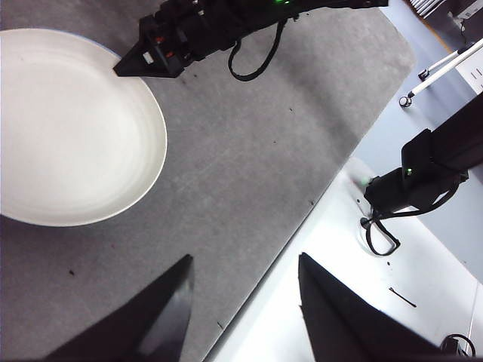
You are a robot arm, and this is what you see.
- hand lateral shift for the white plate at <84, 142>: Left: 16.6 centimetres.
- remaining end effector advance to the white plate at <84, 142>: 23.7 centimetres.
